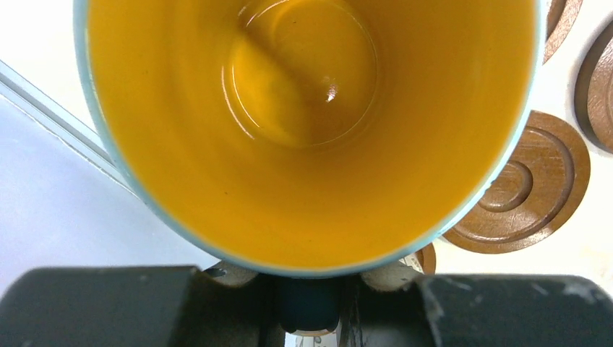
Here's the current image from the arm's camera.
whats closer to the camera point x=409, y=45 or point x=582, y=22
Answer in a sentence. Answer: Between point x=582, y=22 and point x=409, y=45, the nearer to the camera turns out to be point x=409, y=45.
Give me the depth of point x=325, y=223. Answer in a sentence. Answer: Point x=325, y=223 has a depth from the camera of 86 millimetres.
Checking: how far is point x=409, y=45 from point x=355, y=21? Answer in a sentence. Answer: The distance of point x=409, y=45 from point x=355, y=21 is about 51 millimetres.
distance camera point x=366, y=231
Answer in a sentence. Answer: Along the camera's viewing axis, point x=366, y=231 is 76 millimetres out.
